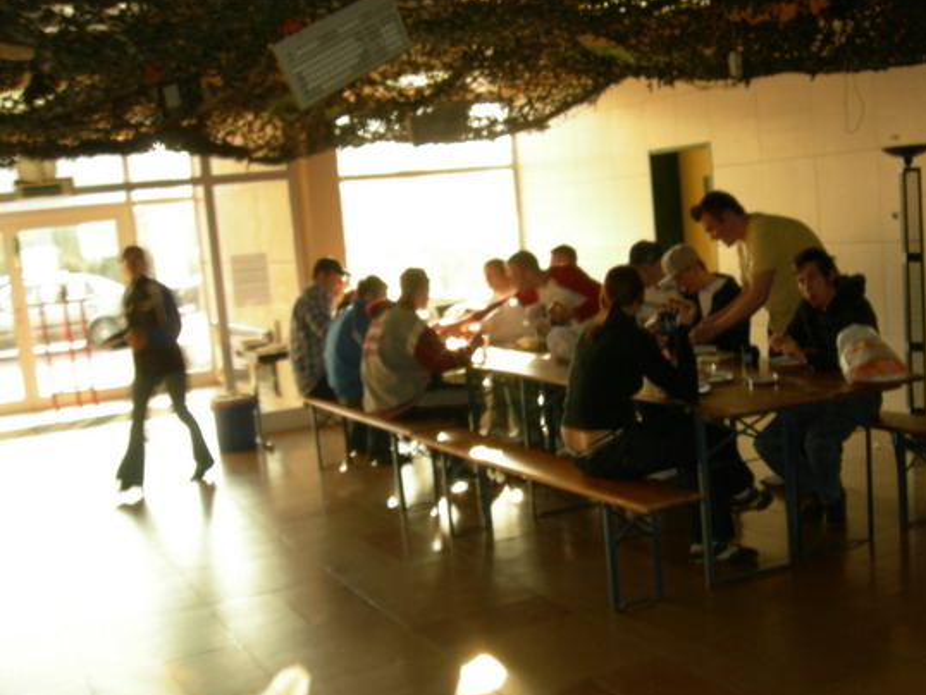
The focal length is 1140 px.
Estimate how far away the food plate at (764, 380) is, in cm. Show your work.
Edges: (745, 381), (779, 378)
True size ≈ 15.1 cm
Size in the image = √((779 - 745)² + (381 - 378)²) = 34 px
Depth = focal length × true size / size in the image = 1140 × 15.1 / 34 = 506.3 cm
